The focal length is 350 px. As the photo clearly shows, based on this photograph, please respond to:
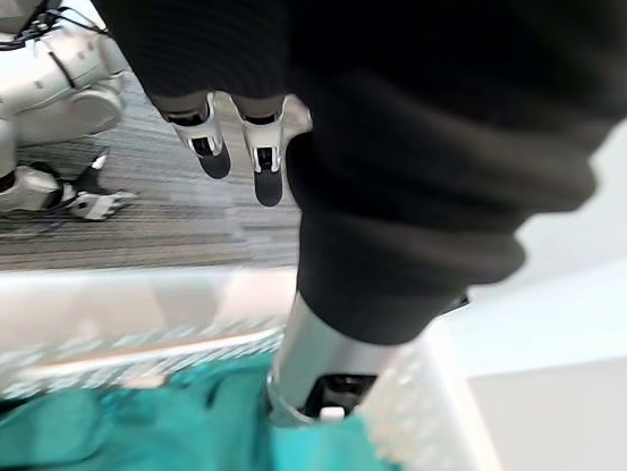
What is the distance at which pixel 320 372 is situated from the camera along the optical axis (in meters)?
0.074

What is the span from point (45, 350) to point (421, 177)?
133 millimetres

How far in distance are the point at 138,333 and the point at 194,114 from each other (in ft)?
0.283

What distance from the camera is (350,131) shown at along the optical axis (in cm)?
5.2

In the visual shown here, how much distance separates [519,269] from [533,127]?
2.4cm

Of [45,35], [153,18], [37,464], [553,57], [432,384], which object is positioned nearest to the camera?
[553,57]

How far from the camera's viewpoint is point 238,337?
0.530 ft

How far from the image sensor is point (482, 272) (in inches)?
2.22

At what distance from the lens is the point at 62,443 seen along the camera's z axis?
12.6 centimetres

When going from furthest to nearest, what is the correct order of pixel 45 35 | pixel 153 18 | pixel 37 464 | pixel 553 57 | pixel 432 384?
pixel 45 35 → pixel 432 384 → pixel 37 464 → pixel 153 18 → pixel 553 57

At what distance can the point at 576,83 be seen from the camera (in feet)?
0.146

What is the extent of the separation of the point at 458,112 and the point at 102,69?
55.7cm

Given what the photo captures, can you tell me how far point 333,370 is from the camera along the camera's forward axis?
7.2 centimetres

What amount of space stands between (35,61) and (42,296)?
455 mm

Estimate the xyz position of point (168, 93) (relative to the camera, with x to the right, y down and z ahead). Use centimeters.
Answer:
(-3.5, -3.4, 8.7)

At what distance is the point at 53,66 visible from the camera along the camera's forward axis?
0.436 meters

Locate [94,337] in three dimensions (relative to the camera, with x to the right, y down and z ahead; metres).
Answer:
(-0.080, 0.037, 0.125)

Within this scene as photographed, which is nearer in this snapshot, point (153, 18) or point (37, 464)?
point (153, 18)

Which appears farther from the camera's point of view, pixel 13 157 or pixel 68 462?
pixel 13 157

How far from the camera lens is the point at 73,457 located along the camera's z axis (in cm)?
12.5

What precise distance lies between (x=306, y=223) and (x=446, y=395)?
0.506 feet

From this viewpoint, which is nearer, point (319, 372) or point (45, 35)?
point (319, 372)

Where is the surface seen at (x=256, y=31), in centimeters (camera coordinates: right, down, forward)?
(-0.9, -3.3, 6.0)
